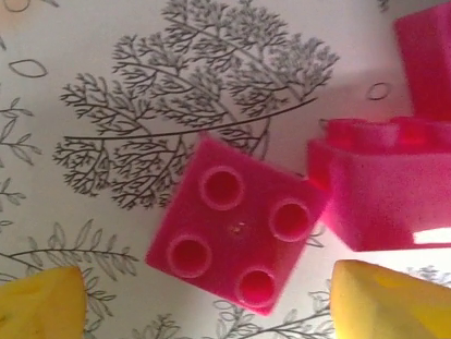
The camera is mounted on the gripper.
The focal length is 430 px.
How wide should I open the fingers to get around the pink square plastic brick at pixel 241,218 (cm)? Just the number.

3.0

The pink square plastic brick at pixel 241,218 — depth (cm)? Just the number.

9.2

